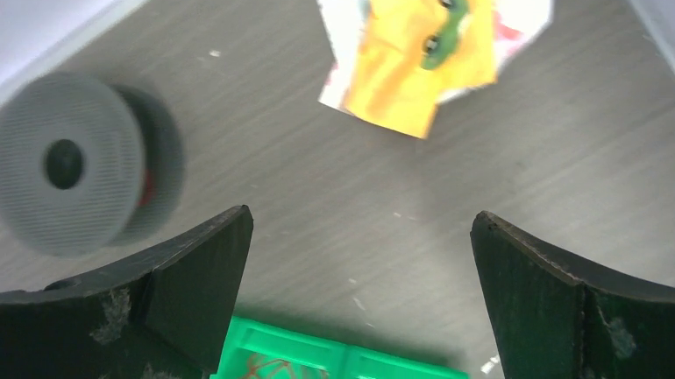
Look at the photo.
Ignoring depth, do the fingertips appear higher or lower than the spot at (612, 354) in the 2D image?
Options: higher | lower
higher
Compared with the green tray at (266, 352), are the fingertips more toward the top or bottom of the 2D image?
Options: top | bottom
top
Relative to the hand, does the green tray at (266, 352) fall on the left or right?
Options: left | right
left
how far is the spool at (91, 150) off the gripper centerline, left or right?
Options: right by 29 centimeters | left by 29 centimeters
left by 29 centimeters
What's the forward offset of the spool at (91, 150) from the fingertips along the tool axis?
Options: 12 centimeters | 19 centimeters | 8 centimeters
19 centimeters
